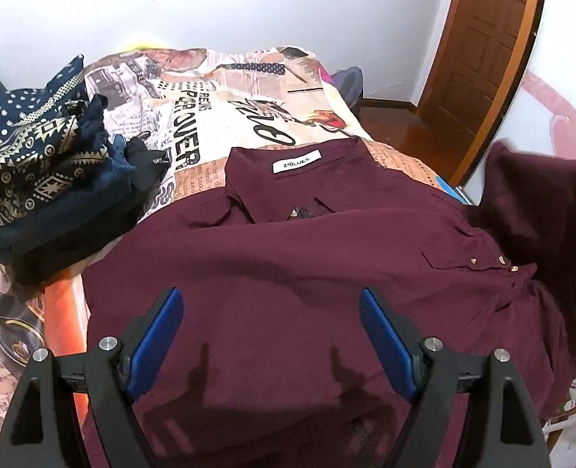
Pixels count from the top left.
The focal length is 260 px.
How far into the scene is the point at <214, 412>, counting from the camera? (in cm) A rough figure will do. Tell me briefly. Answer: Along the camera's viewing axis, the point at <214, 412> is 14 centimetres out.
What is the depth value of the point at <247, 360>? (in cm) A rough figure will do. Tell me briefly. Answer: The range from the camera to the point at <247, 360> is 17 centimetres.
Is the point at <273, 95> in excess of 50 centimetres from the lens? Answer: yes
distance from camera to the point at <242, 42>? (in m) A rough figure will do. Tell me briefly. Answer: From the lens, the point at <242, 42> is about 1.15 metres away.
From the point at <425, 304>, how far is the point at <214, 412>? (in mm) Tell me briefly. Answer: Measured in 3D, the distance from the point at <425, 304> to the point at <214, 412> is 181 millimetres.
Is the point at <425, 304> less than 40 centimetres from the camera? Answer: yes
